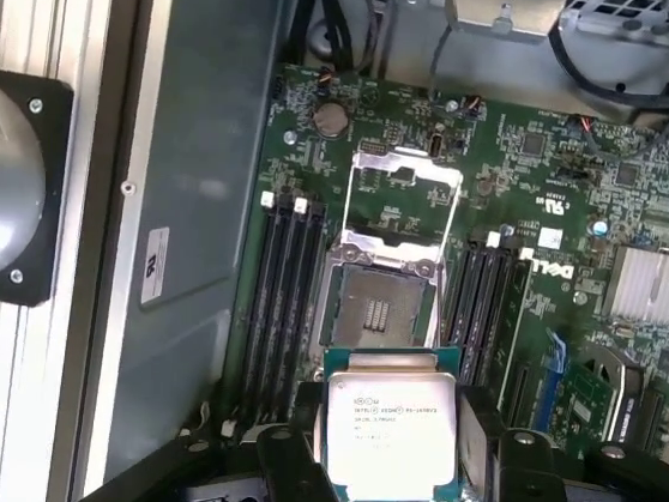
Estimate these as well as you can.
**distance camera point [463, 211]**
28.7 centimetres

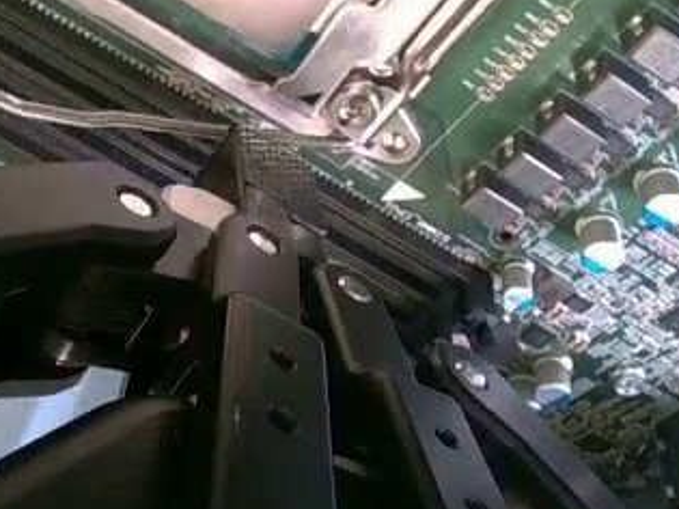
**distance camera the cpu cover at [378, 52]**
14.8 centimetres

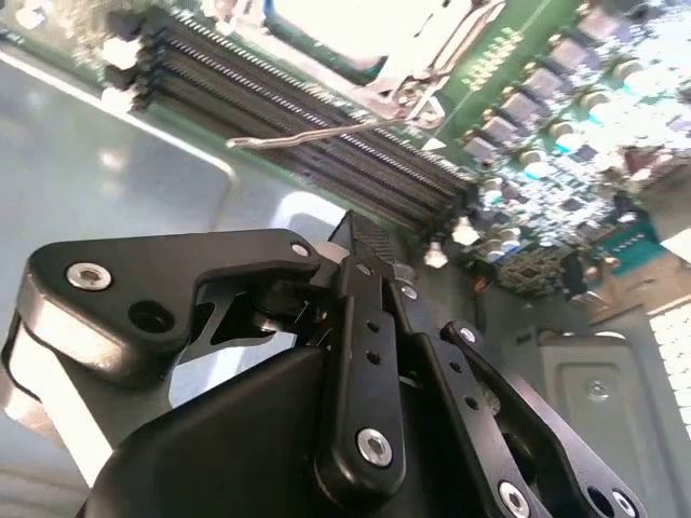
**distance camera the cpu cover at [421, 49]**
13.7 centimetres

